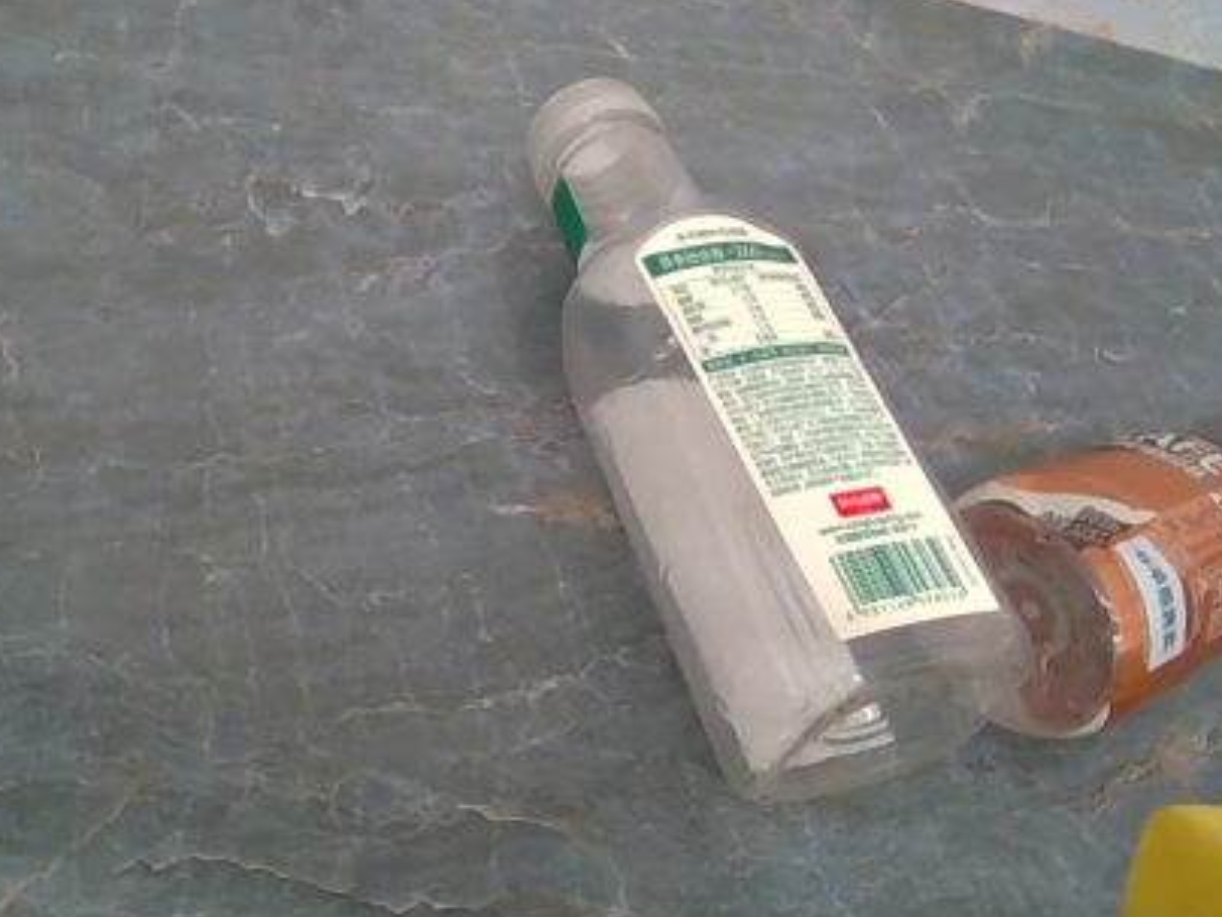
Q1. Suppose the white-label bottle at x=848, y=646 slid a tiny bit right within the picture. Would its on-screen distance from the brown bottle at x=1150, y=549 grow?
Options: no | yes
A1. no

Q2. To pass between the brown bottle at x=1150, y=549 and the white-label bottle at x=848, y=646 without going around either, which side of the brown bottle at x=1150, y=549 should the fingers skim past, left or right?
Options: right | left
A2. left

